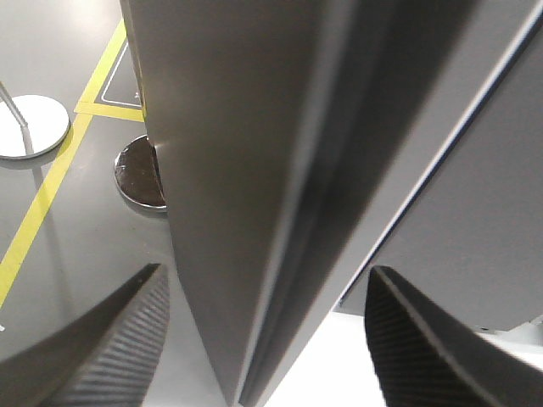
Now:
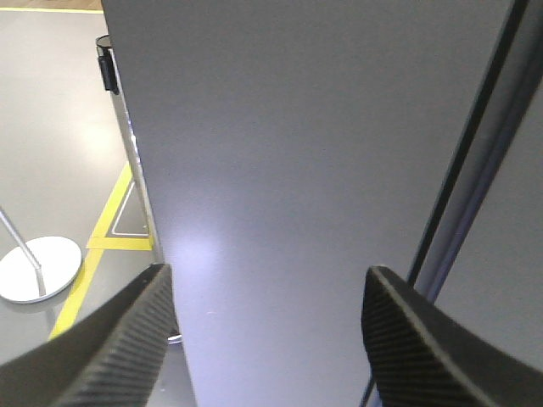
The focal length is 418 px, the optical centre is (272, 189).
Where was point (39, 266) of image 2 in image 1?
[25, 124]
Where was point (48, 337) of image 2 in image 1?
[35, 197]
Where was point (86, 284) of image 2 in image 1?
[74, 147]
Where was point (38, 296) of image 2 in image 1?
[24, 153]
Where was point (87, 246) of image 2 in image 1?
[75, 110]
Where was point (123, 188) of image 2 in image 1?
[114, 53]
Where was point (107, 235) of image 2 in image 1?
[96, 101]
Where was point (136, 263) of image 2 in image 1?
[126, 132]
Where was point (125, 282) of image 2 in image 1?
[115, 151]
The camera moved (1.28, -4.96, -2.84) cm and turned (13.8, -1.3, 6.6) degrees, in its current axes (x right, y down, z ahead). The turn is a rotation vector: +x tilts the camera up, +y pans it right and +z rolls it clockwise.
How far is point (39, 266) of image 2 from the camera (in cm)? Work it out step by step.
Same point in image 1: (25, 124)
Lens distortion: small
Without the rotation = (25, 124) rotated by (-13.8, 1.3, -6.6) degrees = (38, 253)
Parallax in y = 253 - 266 = -13 px
Pixels from centre = 253 - 189 = 64 px
Depth = (focal length * move down - pixels from centre * move ahead) / parallax = (418 * (-4.96) - 64 * (-2.84)) / (-13) = (-2073.28 - (-181.76)) / (-13) = -1891.52 / (-13) = 145.5 cm
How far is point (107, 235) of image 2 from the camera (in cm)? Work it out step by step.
Same point in image 1: (96, 101)
Lens distortion: small
Without the rotation = (96, 101) rotated by (-13.8, 1.3, -6.6) degrees = (107, 223)
Parallax in y = 223 - 235 = -12 px
Pixels from centre = 223 - 189 = 34 px
Depth = (focal length * move down - pixels from centre * move ahead) / parallax = (418 * (-4.96) - 34 * (-2.84)) / (-12) = (-2073.28 - (-96.56)) / (-12) = -1976.72 / (-12) = 164.7 cm
